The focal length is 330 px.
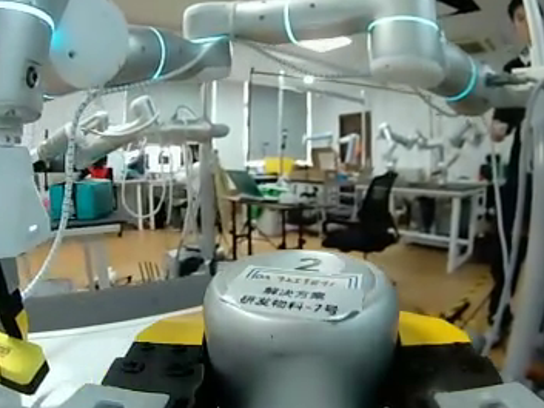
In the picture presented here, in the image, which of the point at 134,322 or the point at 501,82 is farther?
the point at 501,82

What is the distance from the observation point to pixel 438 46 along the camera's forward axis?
44.9 centimetres

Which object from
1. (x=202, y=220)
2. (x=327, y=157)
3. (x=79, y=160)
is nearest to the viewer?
(x=79, y=160)

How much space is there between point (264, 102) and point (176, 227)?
7.500 feet

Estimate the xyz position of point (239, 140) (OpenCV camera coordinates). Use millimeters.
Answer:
(-500, -952, 4890)

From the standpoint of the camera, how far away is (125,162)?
4.13m

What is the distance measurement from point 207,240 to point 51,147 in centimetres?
122.7

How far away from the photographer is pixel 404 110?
171.07 inches

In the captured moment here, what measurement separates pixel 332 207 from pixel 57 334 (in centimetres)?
420.8

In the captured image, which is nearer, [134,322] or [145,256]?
[134,322]

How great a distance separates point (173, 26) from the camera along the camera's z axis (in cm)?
337.5

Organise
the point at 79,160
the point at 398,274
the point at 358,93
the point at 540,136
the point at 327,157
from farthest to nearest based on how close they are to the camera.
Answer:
1. the point at 358,93
2. the point at 327,157
3. the point at 398,274
4. the point at 79,160
5. the point at 540,136

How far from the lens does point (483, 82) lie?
1.954 feet

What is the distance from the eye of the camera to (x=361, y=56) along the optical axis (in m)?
4.27

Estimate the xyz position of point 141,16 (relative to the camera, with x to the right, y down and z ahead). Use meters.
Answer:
(-1.542, -2.053, 3.020)

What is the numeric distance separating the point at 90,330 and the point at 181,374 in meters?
0.42

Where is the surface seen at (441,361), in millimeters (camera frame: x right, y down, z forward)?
(42, 42, 69)

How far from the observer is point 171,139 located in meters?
1.85

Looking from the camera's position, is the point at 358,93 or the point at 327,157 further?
the point at 358,93

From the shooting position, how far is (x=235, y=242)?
100.66 inches

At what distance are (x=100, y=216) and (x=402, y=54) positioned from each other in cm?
136.2

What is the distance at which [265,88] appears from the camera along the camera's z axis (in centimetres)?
486.5

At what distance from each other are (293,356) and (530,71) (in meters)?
0.84
